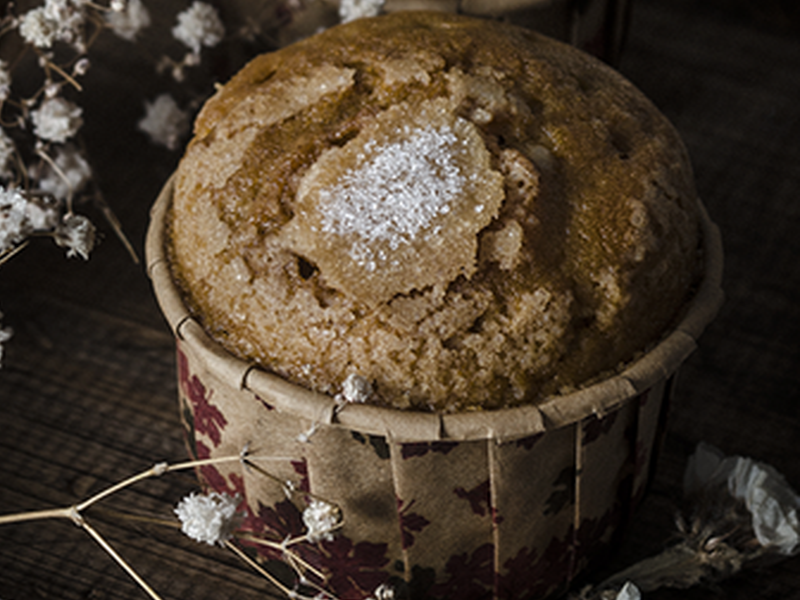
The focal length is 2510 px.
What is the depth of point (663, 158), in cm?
32.7
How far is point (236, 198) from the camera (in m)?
0.322
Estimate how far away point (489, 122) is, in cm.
32.2
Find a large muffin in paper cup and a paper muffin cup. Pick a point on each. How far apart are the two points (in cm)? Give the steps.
Large muffin in paper cup: at (432, 308), depth ~ 30.8 cm
Paper muffin cup: at (425, 472), depth ~ 30.8 cm
Difference in the image plane ~ 2.0 cm
Depth difference = 30.8 - 30.8 = 0.0 cm
Straight-line distance = sqrt(difference in the image plane**2 + depth difference**2) = sqrt(2.0**2 + 0.0**2) = 2.0 cm
